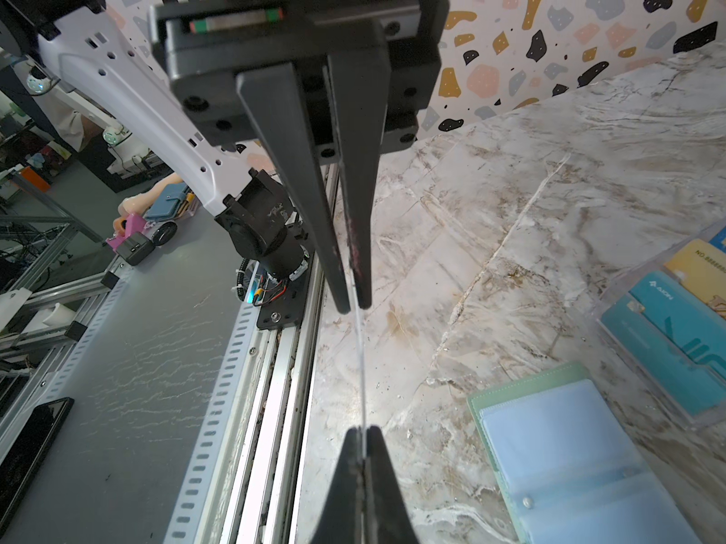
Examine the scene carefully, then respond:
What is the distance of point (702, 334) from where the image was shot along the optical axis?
21.9 centimetres

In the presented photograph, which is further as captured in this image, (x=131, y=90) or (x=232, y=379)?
(x=232, y=379)

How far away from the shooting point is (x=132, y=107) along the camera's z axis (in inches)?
11.91

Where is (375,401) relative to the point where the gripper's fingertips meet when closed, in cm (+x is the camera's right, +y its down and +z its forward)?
(1.3, 7.7, 22.4)

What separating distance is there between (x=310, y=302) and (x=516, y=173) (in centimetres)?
34.3

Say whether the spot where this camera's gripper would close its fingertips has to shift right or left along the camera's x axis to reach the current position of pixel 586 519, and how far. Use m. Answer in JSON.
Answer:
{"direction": "right", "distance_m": 0.156}

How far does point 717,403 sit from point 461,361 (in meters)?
0.176

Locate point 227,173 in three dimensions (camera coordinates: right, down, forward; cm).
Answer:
(-15.8, -10.7, 35.5)

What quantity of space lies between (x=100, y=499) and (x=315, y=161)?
1.604ft

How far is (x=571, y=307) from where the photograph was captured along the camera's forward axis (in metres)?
0.305

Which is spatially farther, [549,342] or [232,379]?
[232,379]

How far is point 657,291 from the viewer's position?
0.243 metres

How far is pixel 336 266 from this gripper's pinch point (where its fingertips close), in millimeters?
54

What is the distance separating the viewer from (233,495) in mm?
315

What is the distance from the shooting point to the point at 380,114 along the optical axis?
10.0cm

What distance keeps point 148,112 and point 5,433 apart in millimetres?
573

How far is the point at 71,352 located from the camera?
579mm

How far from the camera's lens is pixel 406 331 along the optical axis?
0.354 metres

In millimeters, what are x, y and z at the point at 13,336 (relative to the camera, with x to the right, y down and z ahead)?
(-726, 125, 638)

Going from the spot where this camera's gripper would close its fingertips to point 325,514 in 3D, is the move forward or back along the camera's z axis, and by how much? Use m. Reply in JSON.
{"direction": "back", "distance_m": 0.032}

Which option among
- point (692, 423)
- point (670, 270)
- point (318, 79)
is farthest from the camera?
point (670, 270)

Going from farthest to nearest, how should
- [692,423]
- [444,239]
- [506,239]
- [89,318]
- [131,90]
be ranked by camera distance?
[89,318], [444,239], [506,239], [131,90], [692,423]

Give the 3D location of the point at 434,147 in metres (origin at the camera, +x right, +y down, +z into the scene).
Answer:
(0.129, -0.211, 0.548)

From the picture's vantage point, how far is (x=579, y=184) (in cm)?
38.7

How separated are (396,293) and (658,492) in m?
0.266

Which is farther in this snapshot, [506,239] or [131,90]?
[506,239]

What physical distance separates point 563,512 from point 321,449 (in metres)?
0.207
